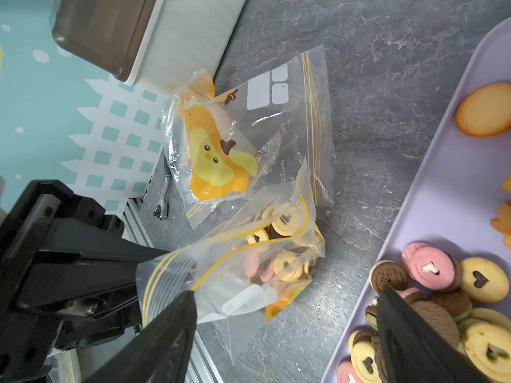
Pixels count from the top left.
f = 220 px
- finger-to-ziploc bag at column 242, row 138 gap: 21.2 cm
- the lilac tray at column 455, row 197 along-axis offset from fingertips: 10.0 cm
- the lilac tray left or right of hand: Right
